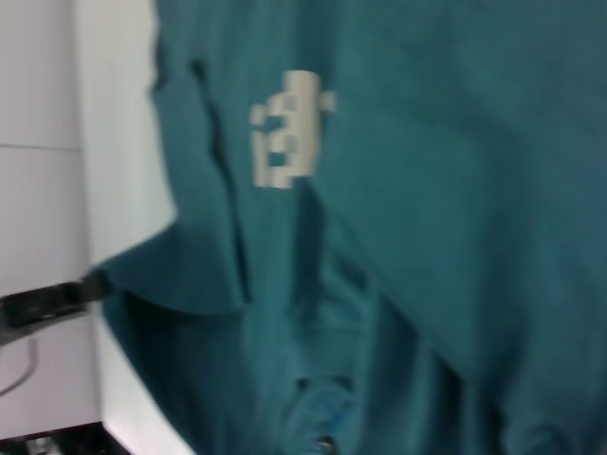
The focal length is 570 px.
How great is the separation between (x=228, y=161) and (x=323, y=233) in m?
0.132

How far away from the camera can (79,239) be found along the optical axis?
2.792ft

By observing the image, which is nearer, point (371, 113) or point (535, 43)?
point (535, 43)

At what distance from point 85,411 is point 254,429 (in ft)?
1.615

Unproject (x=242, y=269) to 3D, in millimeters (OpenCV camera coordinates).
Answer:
(-46, 28, 397)

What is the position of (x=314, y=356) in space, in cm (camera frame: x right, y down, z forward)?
(0.3, 6.9, 31.3)

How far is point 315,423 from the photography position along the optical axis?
0.326 m

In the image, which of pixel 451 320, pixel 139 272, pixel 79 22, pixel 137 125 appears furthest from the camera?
pixel 79 22

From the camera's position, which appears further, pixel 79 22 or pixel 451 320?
pixel 79 22

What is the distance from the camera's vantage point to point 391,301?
0.811 ft

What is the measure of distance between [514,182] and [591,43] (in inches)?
1.94

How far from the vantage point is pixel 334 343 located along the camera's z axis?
0.303 metres

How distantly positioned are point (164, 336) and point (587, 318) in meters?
0.334

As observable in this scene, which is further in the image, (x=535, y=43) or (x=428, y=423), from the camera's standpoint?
(x=428, y=423)

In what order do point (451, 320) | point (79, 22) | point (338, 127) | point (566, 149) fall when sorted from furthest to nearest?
point (79, 22)
point (338, 127)
point (451, 320)
point (566, 149)

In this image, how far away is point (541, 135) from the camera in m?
0.189

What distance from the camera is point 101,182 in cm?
73.4

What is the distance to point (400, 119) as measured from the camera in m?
0.230

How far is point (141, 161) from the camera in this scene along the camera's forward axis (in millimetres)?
585

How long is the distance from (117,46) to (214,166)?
1.003ft

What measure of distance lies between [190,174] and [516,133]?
29.9 centimetres

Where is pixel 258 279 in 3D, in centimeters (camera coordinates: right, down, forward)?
(-3.4, 3.3, 38.0)

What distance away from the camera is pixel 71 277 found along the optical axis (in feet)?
2.761
